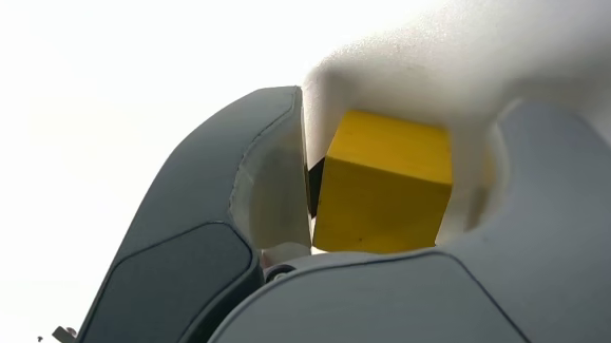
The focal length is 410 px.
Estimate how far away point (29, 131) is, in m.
0.23
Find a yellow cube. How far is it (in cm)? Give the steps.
Position in the image: (384, 193)
Endpoints: (322, 177), (448, 201)
Size in the image = √((448 - 322)² + (201 - 177)²) = 128 px
Actual size ≈ 4.0 cm
Depth = focal length · actual size / size in the image = 410 · 4.0 / 128 = 12.8 cm
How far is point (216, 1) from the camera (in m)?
0.16
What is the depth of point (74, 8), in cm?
18.3
